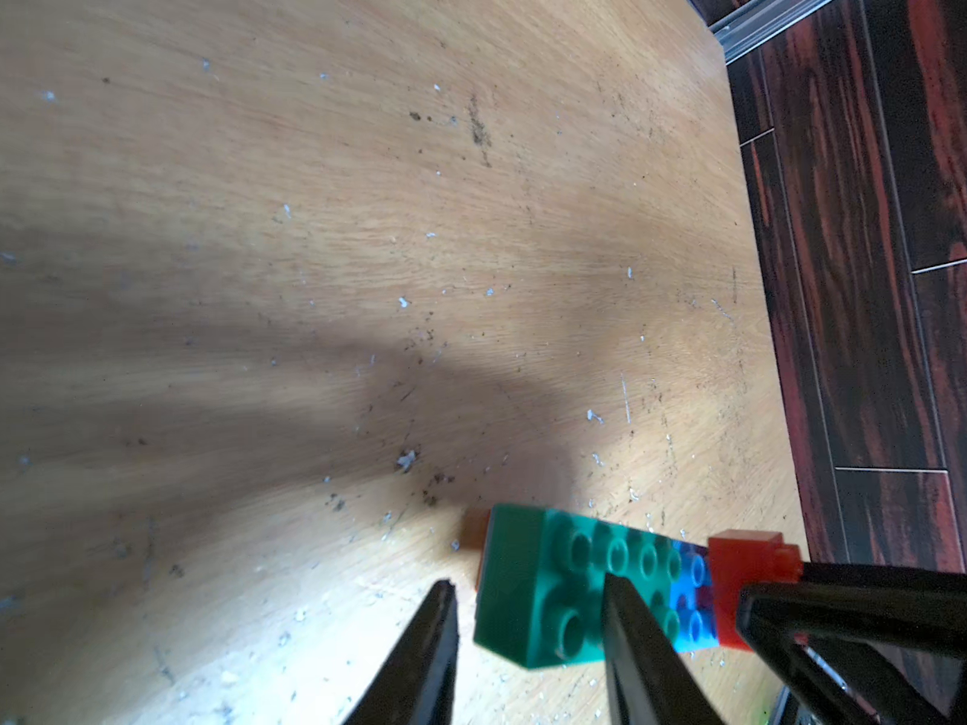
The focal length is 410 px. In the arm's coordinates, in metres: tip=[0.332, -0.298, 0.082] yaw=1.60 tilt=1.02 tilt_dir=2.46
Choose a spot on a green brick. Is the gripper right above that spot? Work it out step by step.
Green brick: pixel (559, 597)
Spot straight below the gripper: (523, 597)
Gap right in the image ~ 0.004 m
Gap up in the image ~ 0.000 m
Image right, in the arm's axes = (cos(yaw), sin(yaw)) = (cos(1.60), sin(1.60)) = (-0.029, 1.000)
Image up, in the arm's axes = (-sin(yaw), cos(yaw)) = (-1.000, -0.029)
Move = gap right * image right + gap up * image up = 0.004 * (-0.029, 1.000) + 0.000 * (-1.000, -0.029) = (0.000, 0.004) m
Target = tip + move = (0.332, -0.298) + (0.000, 0.004) = (0.332, -0.294) m
Distance to move = sqrt(0.000**2 + 0.004**2) = 0.004 m
Lined up (within 0.02 m)? 0.004 < 0.02, so yes
